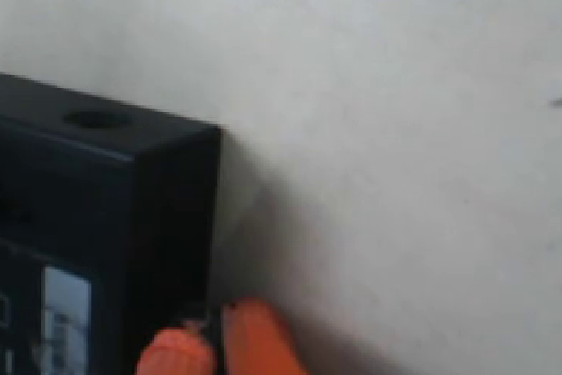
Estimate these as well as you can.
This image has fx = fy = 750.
end effector line-up move for the black network box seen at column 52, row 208 - left by 0.9 in, then up by 1.1 in
